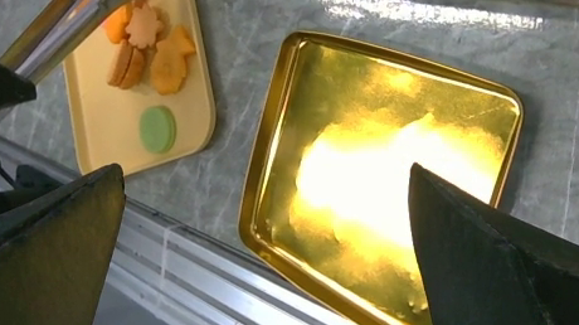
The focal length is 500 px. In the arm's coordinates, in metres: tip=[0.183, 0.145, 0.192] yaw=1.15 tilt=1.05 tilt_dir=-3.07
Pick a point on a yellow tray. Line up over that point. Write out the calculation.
Yellow tray: at (359, 111)
Spot straight below the gripper: (475, 143)
Offset right in the picture: about -0.078 m
Offset up in the picture: about 0.019 m
Picture right, in the arm's axes = (cos(yaw), sin(yaw)) = (cos(1.15), sin(1.15)) = (0.408, 0.913)
Picture up, in the arm's axes = (-sin(yaw), cos(yaw)) = (-0.913, 0.408)
Move = offset right * picture right + offset up * picture up = -0.078 * (0.408, 0.913) + 0.019 * (-0.913, 0.408) = (-0.049, -0.063) m
New position = tip + move = (0.183, 0.145) + (-0.049, -0.063) = (0.134, 0.082) m
Distance to move = sqrt((-0.049)^2 + (-0.063)^2) = 0.080 m
Already lined up (within 0.02 m)? 0.080 >= 0.02, so no
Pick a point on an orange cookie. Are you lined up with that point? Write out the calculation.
Orange cookie: at (146, 24)
Spot straight below the gripper: (475, 143)
Offset right in the picture: about -0.295 m
Offset up in the picture: about 0.101 m
Picture right, in the arm's axes = (cos(yaw), sin(yaw)) = (cos(1.15), sin(1.15)) = (0.408, 0.913)
Picture up, in the arm's axes = (-sin(yaw), cos(yaw)) = (-0.913, 0.408)
Move = offset right * picture right + offset up * picture up = -0.295 * (0.408, 0.913) + 0.101 * (-0.913, 0.408) = (-0.213, -0.228) m
New position = tip + move = (0.183, 0.145) + (-0.213, -0.228) = (-0.030, -0.083) m
Distance to move = sqrt((-0.213)^2 + (-0.228)^2) = 0.312 m
Lined up (within 0.02 m)? 0.312 >= 0.02, so no
